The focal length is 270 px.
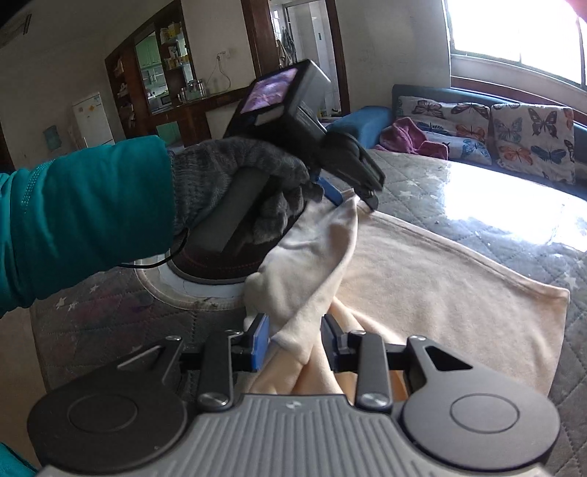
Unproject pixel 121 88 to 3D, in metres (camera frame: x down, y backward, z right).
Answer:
(-2.509, -2.912, -2.621)

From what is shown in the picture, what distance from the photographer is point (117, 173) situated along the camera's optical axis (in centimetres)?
16.2

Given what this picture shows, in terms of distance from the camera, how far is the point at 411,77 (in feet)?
4.71

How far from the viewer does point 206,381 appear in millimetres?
63

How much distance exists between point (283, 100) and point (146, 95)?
14.061 feet

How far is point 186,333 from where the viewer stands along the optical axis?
0.24 m

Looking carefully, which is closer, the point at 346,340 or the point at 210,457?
the point at 210,457

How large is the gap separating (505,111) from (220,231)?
1767 millimetres

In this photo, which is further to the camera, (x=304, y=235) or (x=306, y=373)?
(x=304, y=235)

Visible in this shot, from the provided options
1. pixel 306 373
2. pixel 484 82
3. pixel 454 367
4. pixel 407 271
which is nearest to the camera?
pixel 454 367

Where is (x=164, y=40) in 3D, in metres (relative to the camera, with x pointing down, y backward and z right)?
(-2.466, -2.111, -1.500)

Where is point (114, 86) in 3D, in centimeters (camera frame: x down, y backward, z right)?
(-260.8, -289.8, -279.7)

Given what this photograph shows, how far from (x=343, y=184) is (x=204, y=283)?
27.4 cm

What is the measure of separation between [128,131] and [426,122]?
4.17 metres

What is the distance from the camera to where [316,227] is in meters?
0.33

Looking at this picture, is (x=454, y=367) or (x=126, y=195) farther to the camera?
(x=126, y=195)

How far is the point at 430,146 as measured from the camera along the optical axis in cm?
117.6

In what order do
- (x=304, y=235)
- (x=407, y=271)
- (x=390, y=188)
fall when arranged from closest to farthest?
1. (x=407, y=271)
2. (x=304, y=235)
3. (x=390, y=188)

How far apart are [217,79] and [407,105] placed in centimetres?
184.2

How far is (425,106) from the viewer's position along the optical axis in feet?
4.45

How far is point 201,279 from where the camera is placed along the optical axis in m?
0.30

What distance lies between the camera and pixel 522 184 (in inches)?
14.35

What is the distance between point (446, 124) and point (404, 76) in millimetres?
489
